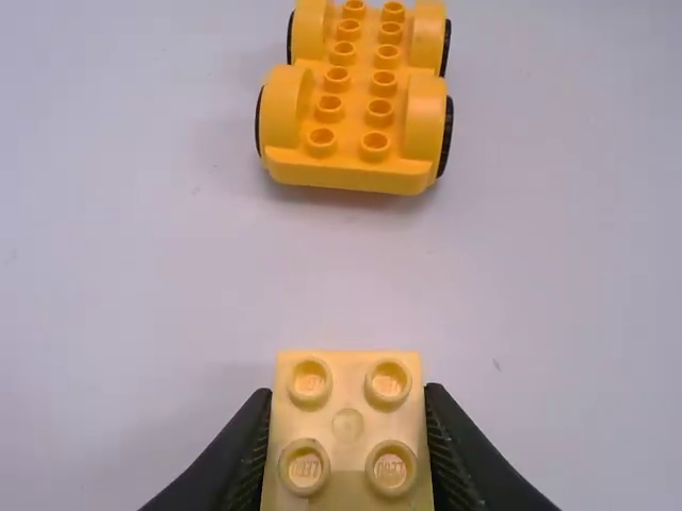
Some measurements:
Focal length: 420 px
**Quick one: depth of the studded pale yellow block at pixel <346, 425>?**
about 0.086 m

**Which has the larger distance to the camera, the point at <37, 345> or the point at <6, 168>?**
the point at <6, 168>

**How far back from the lens is the point at <577, 47>?**
about 0.196 m

**How far is the point at <205, 365> from where the picture was taken?**
about 0.111 m

**Which is closer: the point at <224, 112>, the point at <660, 488>?**
the point at <660, 488>

